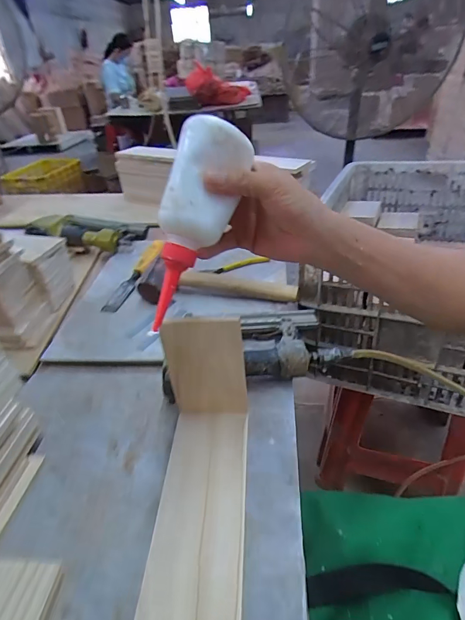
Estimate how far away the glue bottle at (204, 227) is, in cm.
29.8
